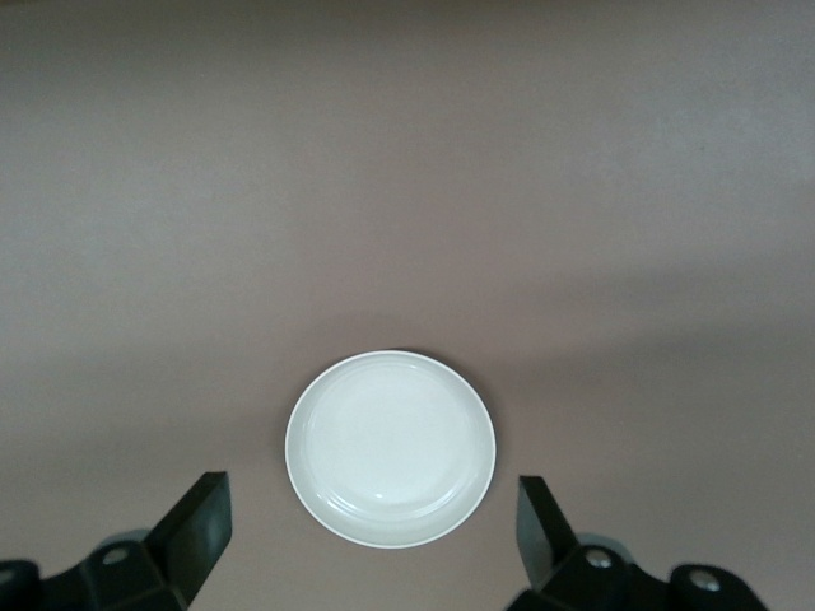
- What's the approach distance from the fingertips to the beige plate near [391, 449]? Use cm. Round it.
- 30 centimetres
